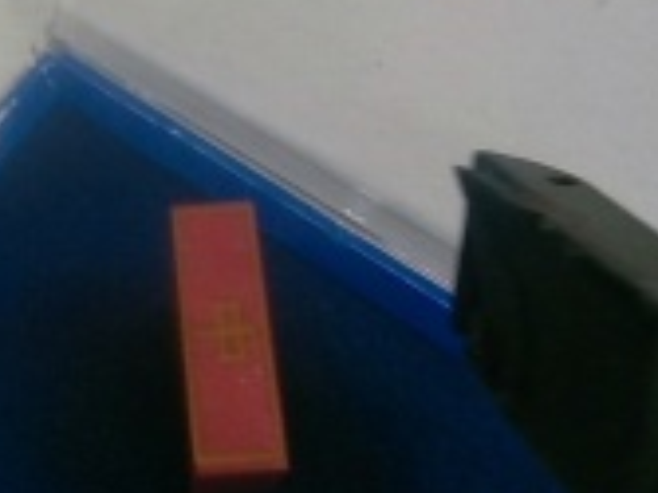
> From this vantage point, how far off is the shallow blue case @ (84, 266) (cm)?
That's 14.5 centimeters.
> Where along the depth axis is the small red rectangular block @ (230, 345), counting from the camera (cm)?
Approximately 11.2 centimeters.
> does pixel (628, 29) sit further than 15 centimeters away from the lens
Yes
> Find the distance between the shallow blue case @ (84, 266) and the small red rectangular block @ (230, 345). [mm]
Around 45 millimeters.
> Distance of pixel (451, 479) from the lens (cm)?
14.3 centimeters.
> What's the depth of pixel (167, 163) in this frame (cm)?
Approximately 15.5 centimeters.
